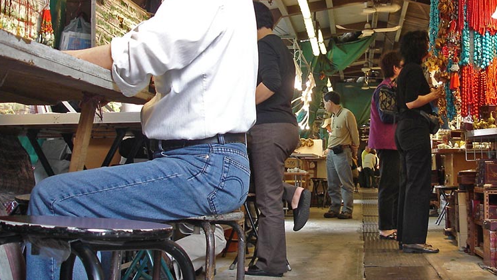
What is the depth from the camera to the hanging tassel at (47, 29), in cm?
270.7
